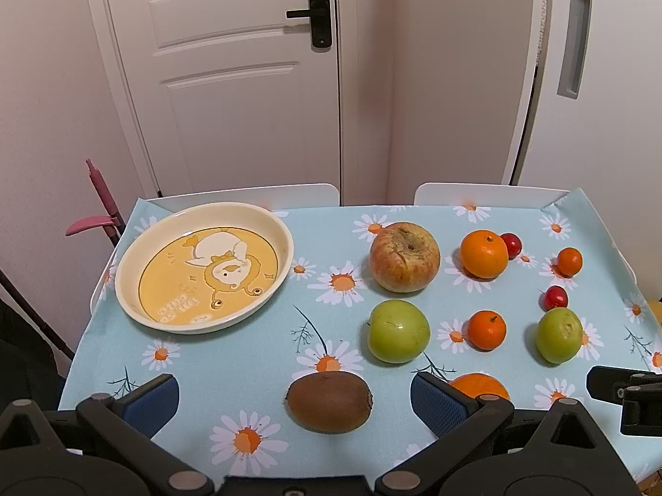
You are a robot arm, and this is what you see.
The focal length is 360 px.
(1) When handing tools across in bottom-to-top image order, which of the brown kiwi or the red-yellow apple passes over first?
Solution: the brown kiwi
(2) Would the red-yellow apple take up less of the picture if it were relocated to the pink handle's position?
Solution: yes
(3) Does nudging the pink handle on its right side, as the camera sees it, move it farther or closer, relative to the red-yellow apple?
Solution: farther
(4) Suppose the pink handle was accidentally set down in the red-yellow apple's spot. To return it, should it go left or right in this view?
Solution: left
(5) Dragging both straight at the camera, does the brown kiwi reach it after the pink handle?
Solution: no
